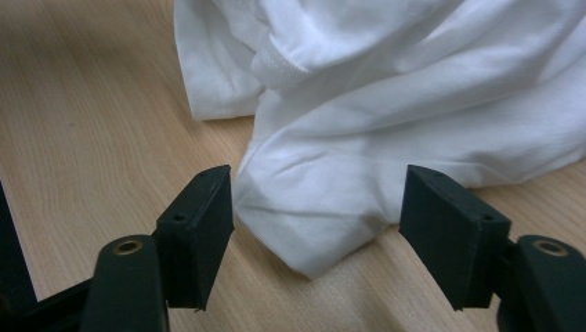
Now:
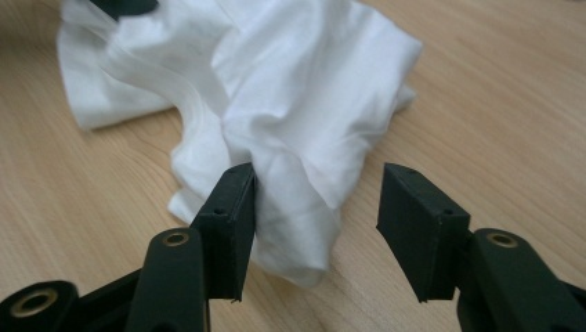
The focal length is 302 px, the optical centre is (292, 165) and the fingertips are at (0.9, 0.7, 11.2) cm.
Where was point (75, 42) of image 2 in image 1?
[195, 20]
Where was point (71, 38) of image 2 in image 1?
[191, 13]
